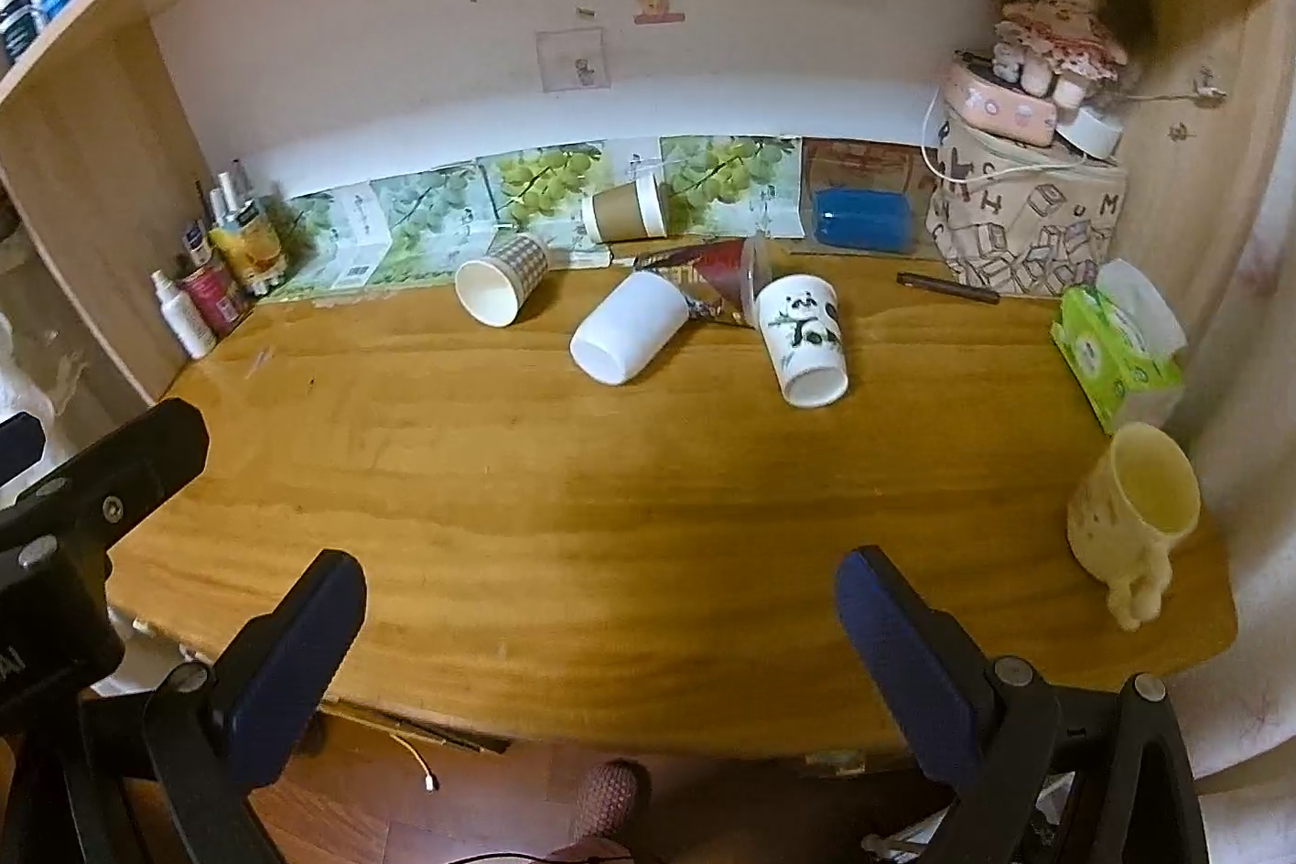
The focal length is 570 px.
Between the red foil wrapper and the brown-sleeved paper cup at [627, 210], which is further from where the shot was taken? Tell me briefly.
The brown-sleeved paper cup, by depth.
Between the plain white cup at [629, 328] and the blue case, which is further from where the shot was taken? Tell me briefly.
The blue case, by depth.
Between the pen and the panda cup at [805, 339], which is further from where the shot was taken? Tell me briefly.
The pen, by depth.
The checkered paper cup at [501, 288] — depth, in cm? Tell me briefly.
Roughly 51.2 centimeters.
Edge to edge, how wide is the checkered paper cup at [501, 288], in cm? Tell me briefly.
Somewhere near 5.9 centimeters.
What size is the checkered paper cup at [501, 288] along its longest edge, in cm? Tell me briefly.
9.6 centimeters end to end.
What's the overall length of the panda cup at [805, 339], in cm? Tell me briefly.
It comes to about 10.4 centimeters.
